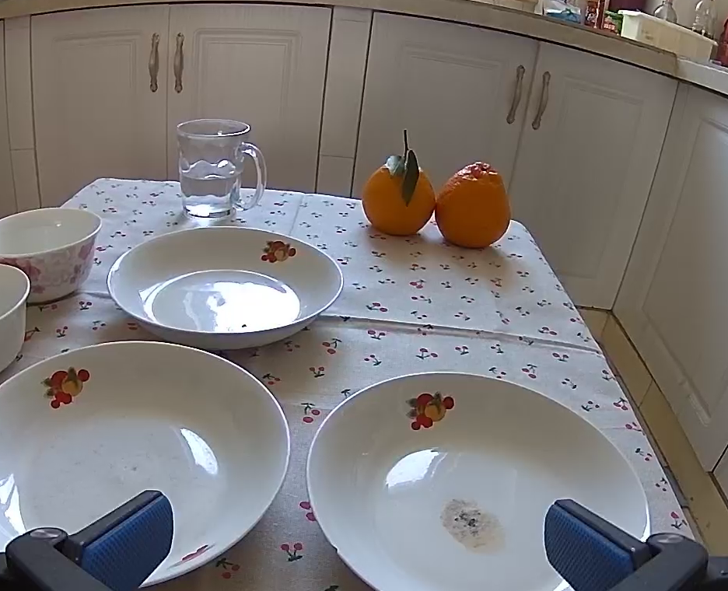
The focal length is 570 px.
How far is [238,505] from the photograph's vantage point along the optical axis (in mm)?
269

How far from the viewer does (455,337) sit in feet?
1.522

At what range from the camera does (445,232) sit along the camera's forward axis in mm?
632

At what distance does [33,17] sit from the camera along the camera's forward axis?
45.12 inches

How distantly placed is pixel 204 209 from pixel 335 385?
311 mm

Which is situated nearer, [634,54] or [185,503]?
[185,503]

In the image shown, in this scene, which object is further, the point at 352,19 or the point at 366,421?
the point at 352,19

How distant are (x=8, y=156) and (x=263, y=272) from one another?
4.061 feet

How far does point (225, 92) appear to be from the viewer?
4.185 ft

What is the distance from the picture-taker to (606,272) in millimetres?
1493

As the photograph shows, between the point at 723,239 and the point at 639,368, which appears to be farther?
the point at 639,368

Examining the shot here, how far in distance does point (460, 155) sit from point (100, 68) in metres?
0.893

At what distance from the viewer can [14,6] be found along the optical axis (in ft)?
3.612

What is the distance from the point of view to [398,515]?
0.291 metres

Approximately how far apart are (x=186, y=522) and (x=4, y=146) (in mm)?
1452

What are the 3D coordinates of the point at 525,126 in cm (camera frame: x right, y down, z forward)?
(38.1, -41.1, 131.2)

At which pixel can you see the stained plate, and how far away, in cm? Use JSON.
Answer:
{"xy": [478, 498], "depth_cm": 30.5}

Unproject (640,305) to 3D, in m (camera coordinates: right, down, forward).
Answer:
(0.716, 0.012, 1.387)
